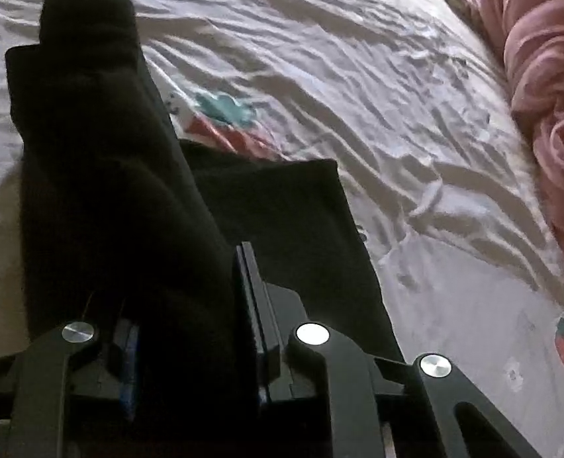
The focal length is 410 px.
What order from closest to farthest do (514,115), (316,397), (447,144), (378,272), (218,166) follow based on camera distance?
(316,397) < (218,166) < (378,272) < (447,144) < (514,115)

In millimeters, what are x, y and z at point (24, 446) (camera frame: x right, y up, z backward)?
(-35, -34, -45)

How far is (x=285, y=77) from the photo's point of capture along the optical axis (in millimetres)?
380

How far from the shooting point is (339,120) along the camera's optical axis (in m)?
0.385

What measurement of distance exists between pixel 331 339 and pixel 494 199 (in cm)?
46.3

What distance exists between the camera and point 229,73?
358 millimetres

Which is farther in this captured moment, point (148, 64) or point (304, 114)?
point (304, 114)

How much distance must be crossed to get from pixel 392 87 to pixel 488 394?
1.191ft

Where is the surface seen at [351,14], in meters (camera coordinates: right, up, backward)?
(0.110, 0.291, -0.511)

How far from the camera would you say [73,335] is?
0.235 feet

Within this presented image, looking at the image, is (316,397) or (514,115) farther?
(514,115)

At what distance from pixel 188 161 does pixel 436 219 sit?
253 millimetres

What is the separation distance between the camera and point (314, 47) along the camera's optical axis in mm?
438

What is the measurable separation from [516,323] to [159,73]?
1.466ft

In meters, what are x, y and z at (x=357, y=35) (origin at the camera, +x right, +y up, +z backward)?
(0.109, 0.248, -0.492)

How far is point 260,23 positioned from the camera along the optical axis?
1.359 feet

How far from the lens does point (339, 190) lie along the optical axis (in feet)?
1.070

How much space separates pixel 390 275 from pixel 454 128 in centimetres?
26.1

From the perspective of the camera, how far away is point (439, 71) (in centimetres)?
56.0

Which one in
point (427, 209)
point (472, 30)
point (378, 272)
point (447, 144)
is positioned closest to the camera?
point (378, 272)

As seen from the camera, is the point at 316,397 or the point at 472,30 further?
the point at 472,30

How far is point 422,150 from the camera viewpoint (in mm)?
441

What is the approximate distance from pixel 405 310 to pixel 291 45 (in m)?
0.298
